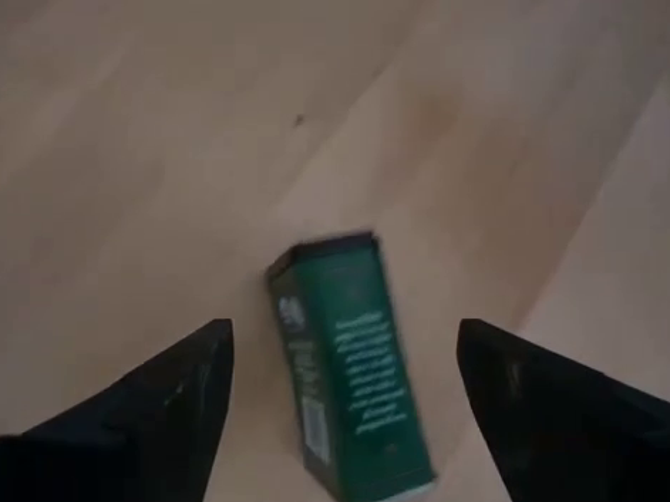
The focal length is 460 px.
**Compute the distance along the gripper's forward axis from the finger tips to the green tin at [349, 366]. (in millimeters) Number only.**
23

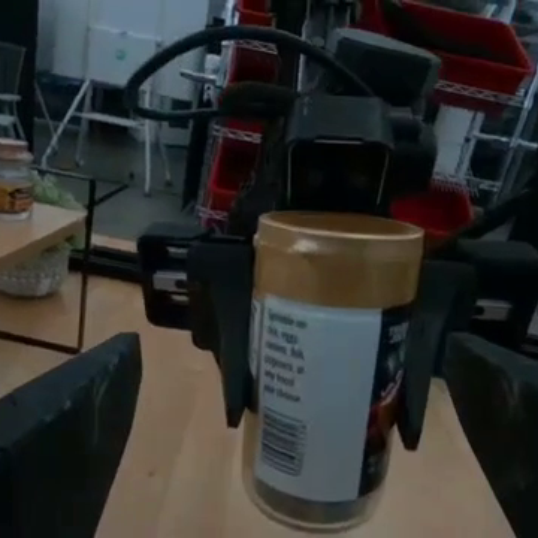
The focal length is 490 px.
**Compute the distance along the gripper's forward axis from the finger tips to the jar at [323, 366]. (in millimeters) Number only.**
43

